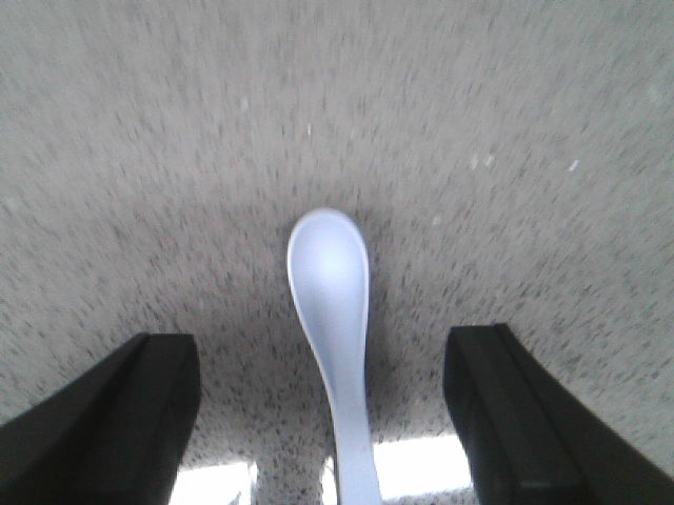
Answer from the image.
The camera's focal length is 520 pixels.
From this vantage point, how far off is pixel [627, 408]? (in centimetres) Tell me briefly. The camera sees pixel [627, 408] at a depth of 24.4 cm.
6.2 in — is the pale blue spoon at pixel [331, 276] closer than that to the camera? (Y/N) N
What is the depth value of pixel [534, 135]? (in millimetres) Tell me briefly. The estimated depth of pixel [534, 135] from the camera is 277 mm.
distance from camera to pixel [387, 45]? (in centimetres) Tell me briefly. In this image, the depth of pixel [387, 45] is roughly 28.7 cm.
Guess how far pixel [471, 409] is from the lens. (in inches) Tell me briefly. From the lens, pixel [471, 409] is about 3.7 in away.
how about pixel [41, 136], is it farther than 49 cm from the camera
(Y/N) N
